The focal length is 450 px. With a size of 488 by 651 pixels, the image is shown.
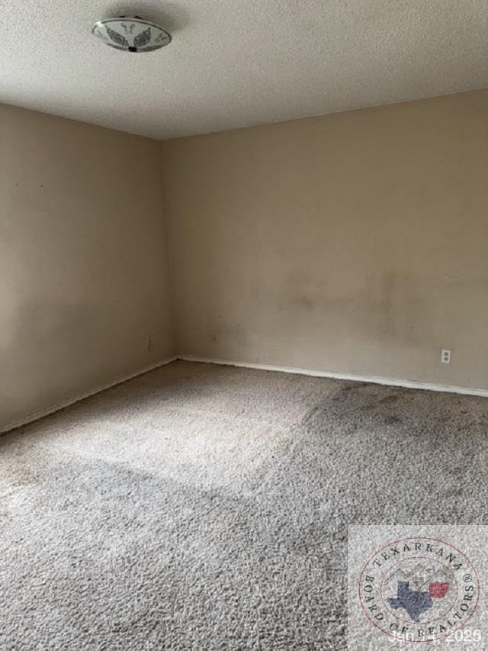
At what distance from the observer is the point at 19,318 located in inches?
128

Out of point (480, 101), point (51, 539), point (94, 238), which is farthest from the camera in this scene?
point (94, 238)

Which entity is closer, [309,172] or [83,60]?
[83,60]

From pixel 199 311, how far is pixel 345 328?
1.53 meters

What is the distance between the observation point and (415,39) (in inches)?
88.5

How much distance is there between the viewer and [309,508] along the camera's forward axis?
2146 mm

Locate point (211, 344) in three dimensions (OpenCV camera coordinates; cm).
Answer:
(-34, 20, 465)

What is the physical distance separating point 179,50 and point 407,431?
259 cm

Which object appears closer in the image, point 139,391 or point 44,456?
point 44,456

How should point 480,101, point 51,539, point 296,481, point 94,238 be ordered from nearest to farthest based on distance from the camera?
point 51,539 → point 296,481 → point 480,101 → point 94,238

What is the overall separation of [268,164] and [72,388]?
2574mm

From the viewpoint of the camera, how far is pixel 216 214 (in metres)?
4.34

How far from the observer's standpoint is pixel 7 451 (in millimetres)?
2859

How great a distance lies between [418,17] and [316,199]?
1.87 m

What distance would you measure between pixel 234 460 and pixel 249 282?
2.06 metres

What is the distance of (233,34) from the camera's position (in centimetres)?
213

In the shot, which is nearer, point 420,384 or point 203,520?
point 203,520

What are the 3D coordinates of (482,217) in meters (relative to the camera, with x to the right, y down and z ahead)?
(1.75, -0.79, 3.29)

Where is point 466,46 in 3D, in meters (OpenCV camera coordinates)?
(1.18, -1.48, 2.37)

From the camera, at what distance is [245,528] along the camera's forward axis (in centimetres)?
203

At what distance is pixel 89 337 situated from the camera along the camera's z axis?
3840 millimetres

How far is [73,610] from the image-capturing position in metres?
1.63

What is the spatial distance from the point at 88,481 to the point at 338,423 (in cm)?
164
